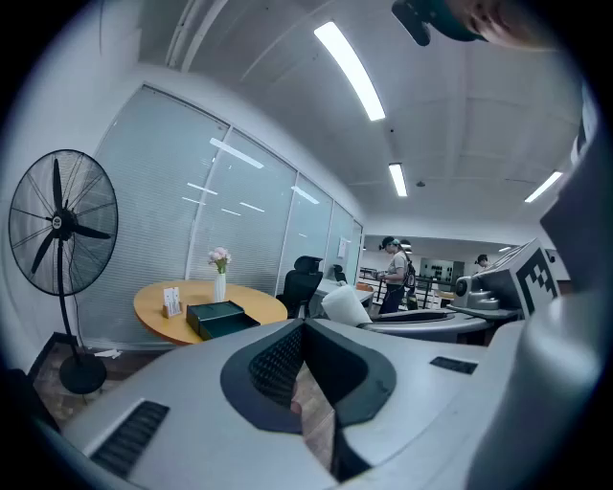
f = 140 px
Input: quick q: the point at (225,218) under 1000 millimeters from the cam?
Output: nope
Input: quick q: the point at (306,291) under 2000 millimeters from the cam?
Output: yep
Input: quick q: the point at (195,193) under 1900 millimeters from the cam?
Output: yep
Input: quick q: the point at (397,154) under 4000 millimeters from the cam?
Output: yep
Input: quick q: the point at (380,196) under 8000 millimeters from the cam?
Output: yep
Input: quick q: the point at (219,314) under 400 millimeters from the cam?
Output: nope
